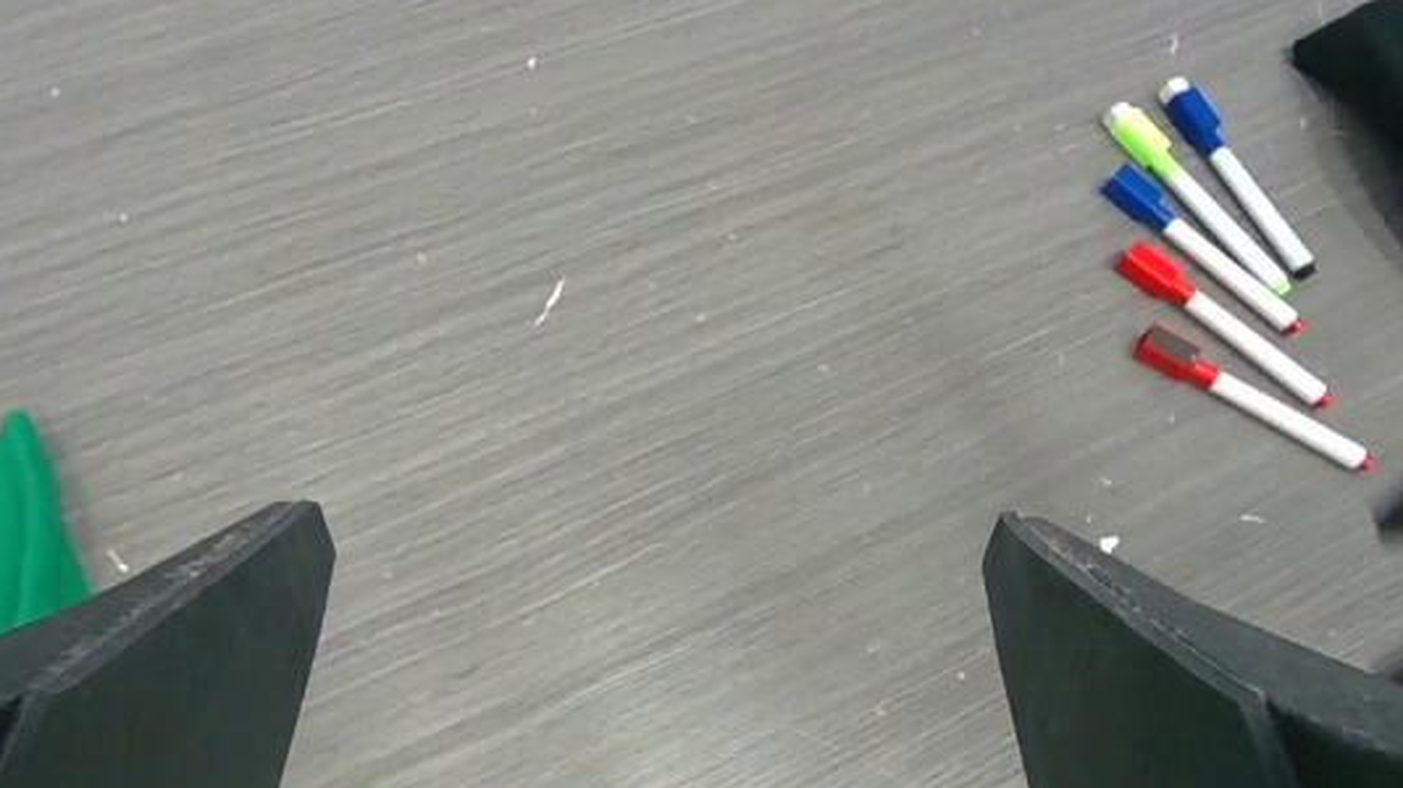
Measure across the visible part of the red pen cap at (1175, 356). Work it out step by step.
Real size ~ 3.6 cm
Endpoints: (1138, 338), (1215, 377)
Size in the image = sqrt((1215 - 1138)**2 + (377 - 338)**2) = 86 px
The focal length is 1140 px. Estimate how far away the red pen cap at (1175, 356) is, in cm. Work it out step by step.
Depth = focal length * real size / size in the image = 1140 * 3.6 / 86 = 47.7 cm
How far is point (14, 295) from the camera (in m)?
0.436
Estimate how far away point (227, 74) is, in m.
0.489
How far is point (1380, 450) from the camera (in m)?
0.474
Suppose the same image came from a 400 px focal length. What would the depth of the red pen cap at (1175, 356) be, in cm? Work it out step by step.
Depth = focal length * real size / size in the image = 400 * 3.6 / 86 = 16.7 cm
